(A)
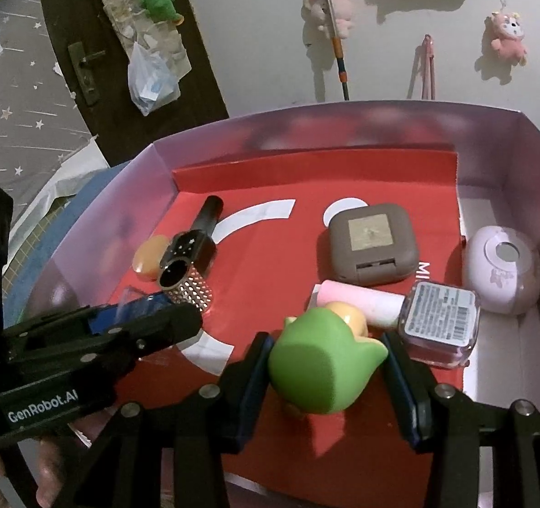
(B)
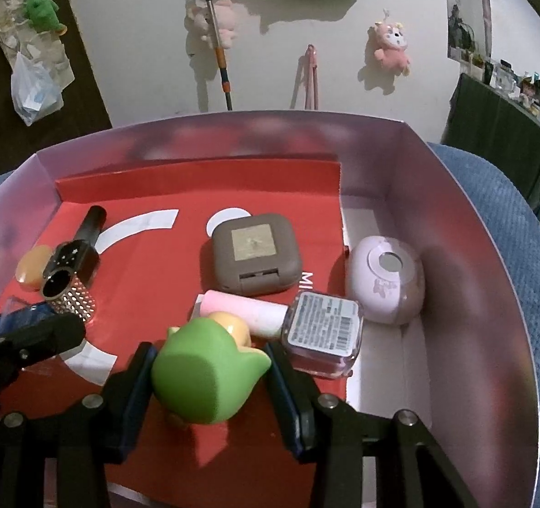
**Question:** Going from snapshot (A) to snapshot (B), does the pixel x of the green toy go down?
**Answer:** yes

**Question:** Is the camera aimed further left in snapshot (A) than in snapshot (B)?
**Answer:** yes

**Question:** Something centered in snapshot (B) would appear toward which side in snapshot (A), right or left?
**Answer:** right

